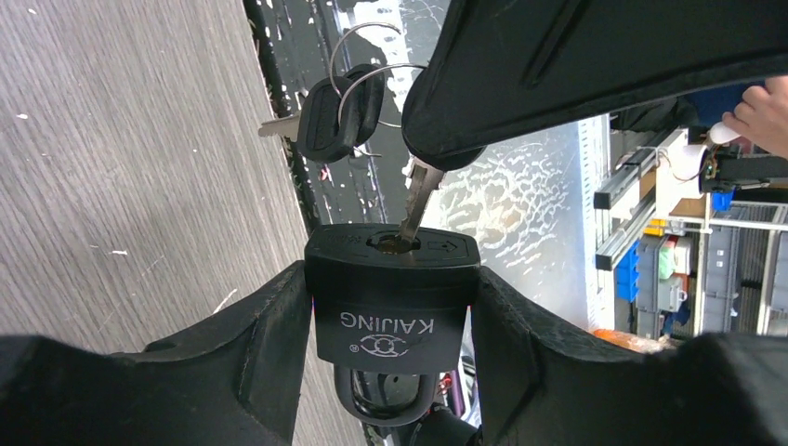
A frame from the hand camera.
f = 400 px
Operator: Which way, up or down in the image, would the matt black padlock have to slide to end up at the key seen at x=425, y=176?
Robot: up
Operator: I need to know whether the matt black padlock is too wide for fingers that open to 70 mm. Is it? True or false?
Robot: False.
